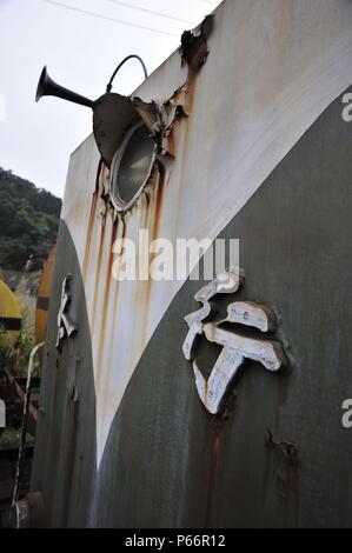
| measured depth of the horn bell (feet) | 9 |
| the surface at (284,45) camera depth (feet) | 5 |
| estimated 3D distance, the surface at (201,177) to the horn bell located at (59,91) (feet) | 4 |
| range to the surface at (345,165) (feet) | 5 |
| the surface at (201,177) z distance from camera (feet) | 6 |
| depth to the surface at (319,251) (feet) | 5 |
| est. distance the surface at (319,251) to the surface at (284,45) (feet) | 2 |
